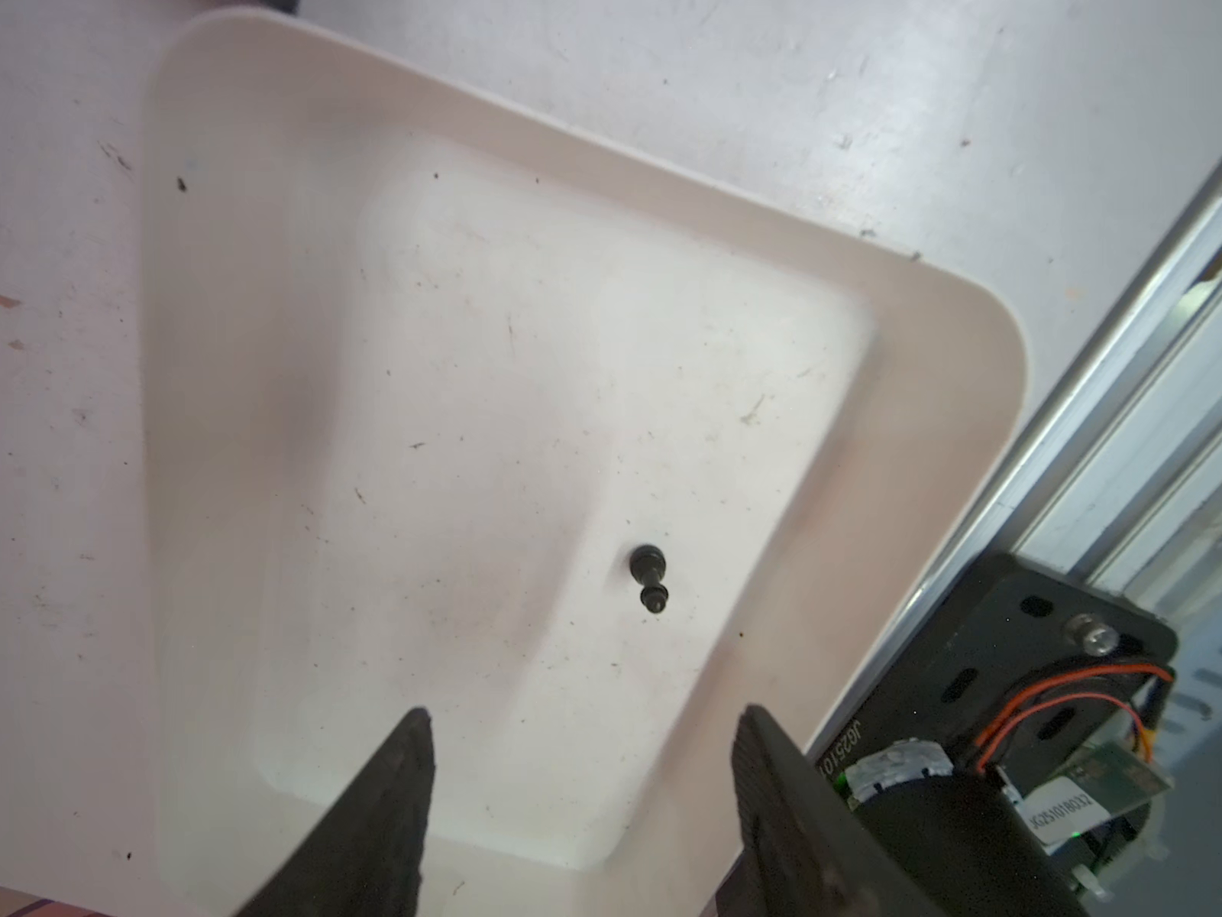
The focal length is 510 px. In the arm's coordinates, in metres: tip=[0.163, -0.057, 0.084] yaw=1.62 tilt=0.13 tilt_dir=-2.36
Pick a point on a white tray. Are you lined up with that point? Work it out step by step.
White tray: at (198, 238)
Where the gripper would land: (594, 527)
Error right in the picture ≈ -0.089 m
Error up in the picture ≈ 0.081 m
Picture right, in the arm's axes = (cos(yaw), sin(yaw)) = (cos(1.62), sin(1.62)) = (-0.049, 0.999)
Picture up, in the arm's axes = (-sin(yaw), cos(yaw)) = (-0.999, -0.049)
Move = error right * picture right + error up * picture up = -0.089 * (-0.049, 0.999) + 0.081 * (-0.999, -0.049) = (-0.077, -0.093) m
Target = tip + move = (0.163, -0.057) + (-0.077, -0.093) = (0.086, -0.150) m
Length of the move = sqrt((-0.077)^2 + (-0.093)^2) = 0.121 m
Lined up (within 0.02 m)? 0.121 >= 0.02, so no
